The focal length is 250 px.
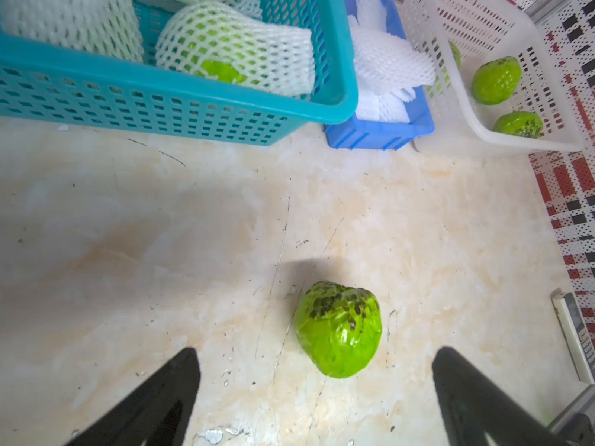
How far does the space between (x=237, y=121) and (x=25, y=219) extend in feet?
0.511

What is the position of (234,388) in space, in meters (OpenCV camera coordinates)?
(-0.049, 0.124, 0.206)

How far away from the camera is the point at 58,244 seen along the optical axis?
188 millimetres

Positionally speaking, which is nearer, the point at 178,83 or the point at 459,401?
the point at 459,401

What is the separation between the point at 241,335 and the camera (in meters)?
0.218

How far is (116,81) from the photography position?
5.00 inches

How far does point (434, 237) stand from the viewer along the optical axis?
13.44 inches

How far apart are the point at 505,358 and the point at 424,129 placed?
0.325 meters

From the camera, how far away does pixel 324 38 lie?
8.34 inches

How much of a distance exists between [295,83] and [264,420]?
0.254 meters

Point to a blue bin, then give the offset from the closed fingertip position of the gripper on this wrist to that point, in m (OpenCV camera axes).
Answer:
[380, 133], offset (0.083, -0.141, 0.170)

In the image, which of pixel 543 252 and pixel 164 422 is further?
pixel 543 252

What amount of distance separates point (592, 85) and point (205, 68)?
2.500ft

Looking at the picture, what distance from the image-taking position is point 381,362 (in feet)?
0.860

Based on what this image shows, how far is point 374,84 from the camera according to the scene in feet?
0.842

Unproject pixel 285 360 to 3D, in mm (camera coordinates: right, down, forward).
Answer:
(-10, 114, 226)

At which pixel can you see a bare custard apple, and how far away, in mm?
(339, 327), 180 mm

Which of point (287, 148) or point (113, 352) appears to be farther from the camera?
point (287, 148)

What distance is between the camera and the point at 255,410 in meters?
0.208
